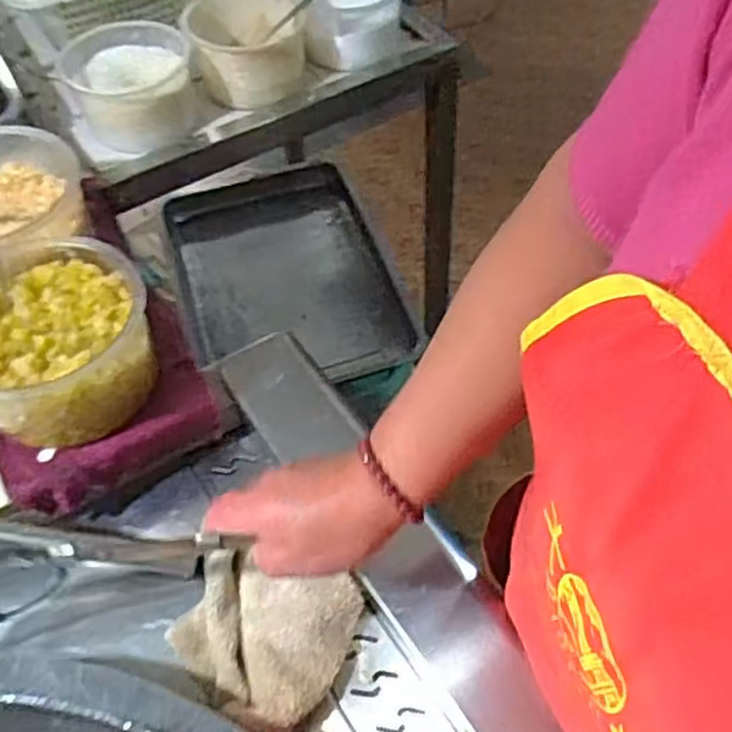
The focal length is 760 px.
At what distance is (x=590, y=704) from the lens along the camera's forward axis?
0.336 m

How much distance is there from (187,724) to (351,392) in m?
0.678

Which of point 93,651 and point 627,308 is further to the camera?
point 93,651

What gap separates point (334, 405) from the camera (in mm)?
650

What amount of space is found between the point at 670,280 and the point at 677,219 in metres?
0.020

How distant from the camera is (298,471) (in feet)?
1.510

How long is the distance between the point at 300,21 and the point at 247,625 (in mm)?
667

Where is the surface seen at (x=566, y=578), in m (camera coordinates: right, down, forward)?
(0.093, 0.099, 0.340)

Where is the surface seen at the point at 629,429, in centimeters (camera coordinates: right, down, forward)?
(9.0, 2.2, 25.1)

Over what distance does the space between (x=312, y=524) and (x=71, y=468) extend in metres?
0.259

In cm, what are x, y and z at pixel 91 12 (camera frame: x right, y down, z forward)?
(-33.0, -42.6, 97.7)

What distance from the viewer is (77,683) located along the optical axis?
503 mm

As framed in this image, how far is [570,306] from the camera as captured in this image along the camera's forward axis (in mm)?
282

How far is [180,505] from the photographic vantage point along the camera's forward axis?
65.4cm

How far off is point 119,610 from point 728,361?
20.25 inches

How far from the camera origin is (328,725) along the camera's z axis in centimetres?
53.2

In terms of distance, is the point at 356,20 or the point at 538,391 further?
the point at 356,20

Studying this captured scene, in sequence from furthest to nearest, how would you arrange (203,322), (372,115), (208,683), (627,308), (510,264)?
(203,322)
(372,115)
(208,683)
(510,264)
(627,308)

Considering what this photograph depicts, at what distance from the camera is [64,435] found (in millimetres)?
592

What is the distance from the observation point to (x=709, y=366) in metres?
0.226

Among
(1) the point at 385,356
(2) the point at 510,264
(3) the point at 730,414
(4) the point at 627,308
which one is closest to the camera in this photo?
(3) the point at 730,414

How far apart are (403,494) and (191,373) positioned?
0.291m

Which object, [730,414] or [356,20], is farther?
[356,20]
